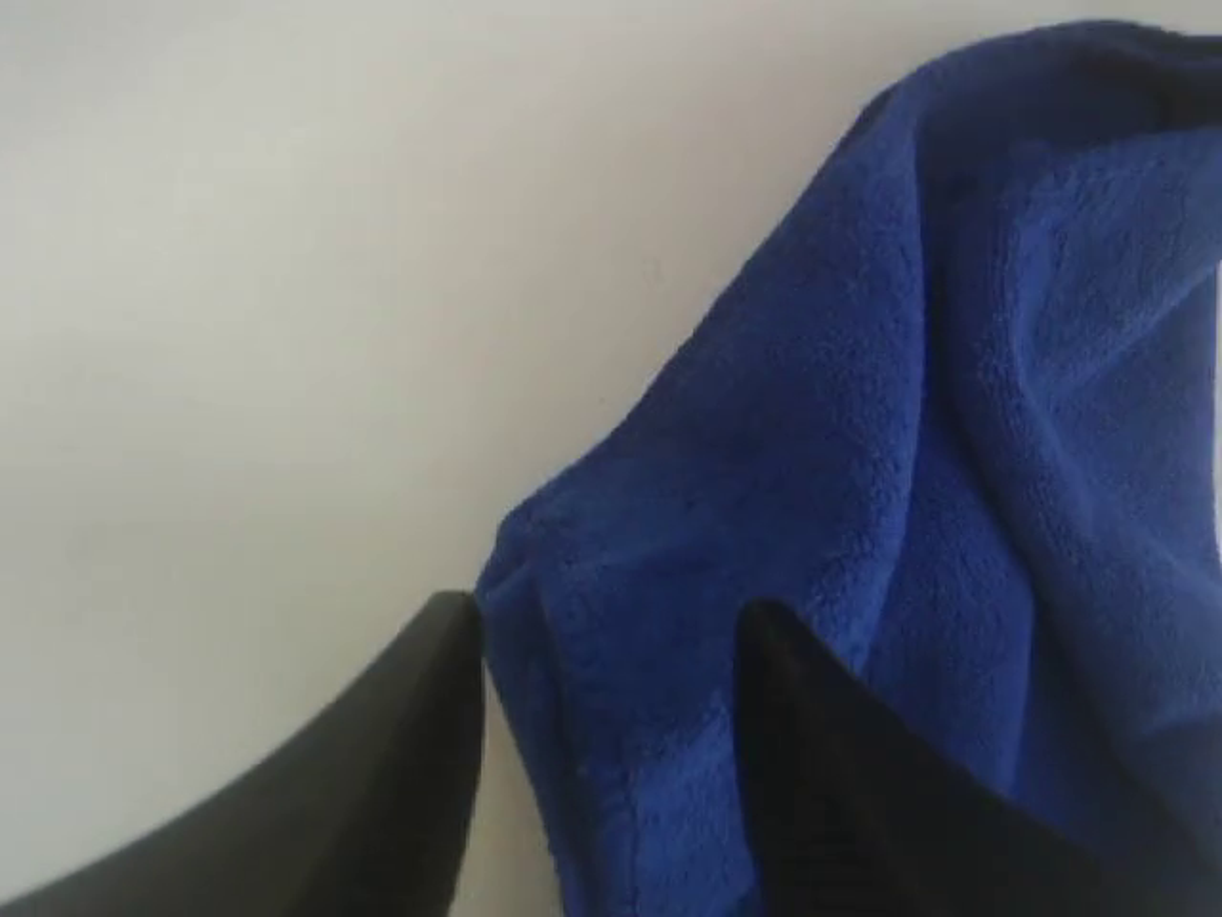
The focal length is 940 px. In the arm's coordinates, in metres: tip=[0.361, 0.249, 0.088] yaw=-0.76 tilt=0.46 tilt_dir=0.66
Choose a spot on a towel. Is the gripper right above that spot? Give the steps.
Towel: pixel (930, 430)
Going straight down, the gripper lands at: (588, 640)
Offset right in the picture: about 0.062 m
Offset up in the picture: about 0.035 m
Picture right, in the arm's axes = (cos(yaw), sin(yaw)) = (cos(-0.76), sin(-0.76)) = (0.725, -0.689)
Picture up, in the arm's axes = (-sin(yaw), cos(yaw)) = (0.689, 0.725)
Move = offset right * picture right + offset up * picture up = 0.062 * (0.725, -0.689) + 0.035 * (0.689, 0.725) = (0.069, -0.017) m
Target = tip + move = (0.361, 0.249) + (0.069, -0.017) = (0.430, 0.232) m
Distance to move = sqrt(0.069^2 + (-0.017)^2) = 0.071 m
Lined up (within 0.02 m)? 0.071 >= 0.02, so no
